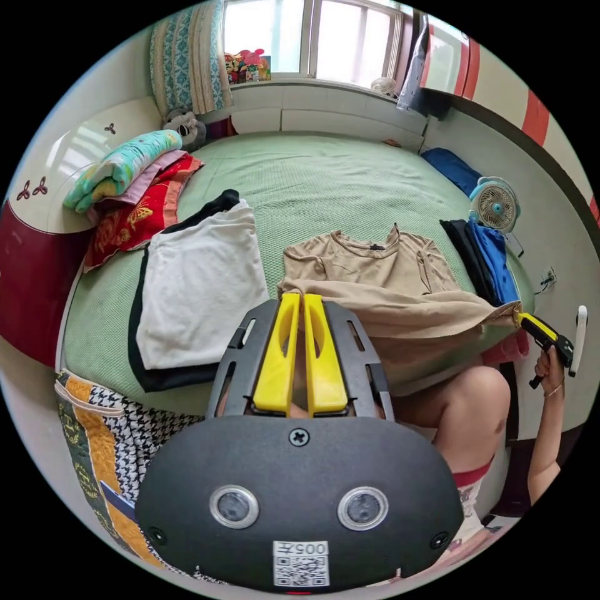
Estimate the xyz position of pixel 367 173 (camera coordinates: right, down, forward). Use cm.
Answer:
(31.2, -63.9, 68.7)

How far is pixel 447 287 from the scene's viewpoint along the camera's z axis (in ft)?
1.352

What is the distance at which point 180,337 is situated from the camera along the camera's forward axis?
0.273 meters

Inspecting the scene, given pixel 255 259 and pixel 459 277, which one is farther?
pixel 459 277

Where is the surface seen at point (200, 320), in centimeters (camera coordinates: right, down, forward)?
(-19.0, 2.9, 29.3)

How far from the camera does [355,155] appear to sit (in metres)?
0.816

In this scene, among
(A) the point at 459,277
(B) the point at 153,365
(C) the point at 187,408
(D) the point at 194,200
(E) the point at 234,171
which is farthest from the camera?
(E) the point at 234,171

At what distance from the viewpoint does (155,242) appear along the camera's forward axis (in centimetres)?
32.2

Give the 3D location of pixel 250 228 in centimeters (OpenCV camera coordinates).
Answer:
(-11.1, -15.8, 33.7)

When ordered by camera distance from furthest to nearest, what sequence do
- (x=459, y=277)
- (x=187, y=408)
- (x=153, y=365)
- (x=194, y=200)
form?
(x=194, y=200)
(x=459, y=277)
(x=187, y=408)
(x=153, y=365)

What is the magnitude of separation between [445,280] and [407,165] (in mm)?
993

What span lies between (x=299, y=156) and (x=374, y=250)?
0.726 m

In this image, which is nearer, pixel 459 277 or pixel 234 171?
pixel 459 277

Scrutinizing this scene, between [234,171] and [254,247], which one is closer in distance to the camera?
[254,247]

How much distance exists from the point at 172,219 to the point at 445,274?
2.989ft

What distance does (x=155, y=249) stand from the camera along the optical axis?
1.030 ft

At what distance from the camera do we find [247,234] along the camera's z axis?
0.331 meters

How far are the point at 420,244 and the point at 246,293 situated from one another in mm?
532

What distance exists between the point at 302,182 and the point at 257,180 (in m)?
0.187

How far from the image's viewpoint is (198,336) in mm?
286

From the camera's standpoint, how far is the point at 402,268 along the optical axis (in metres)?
0.434

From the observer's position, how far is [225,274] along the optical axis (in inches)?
12.82

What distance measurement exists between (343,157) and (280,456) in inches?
45.82
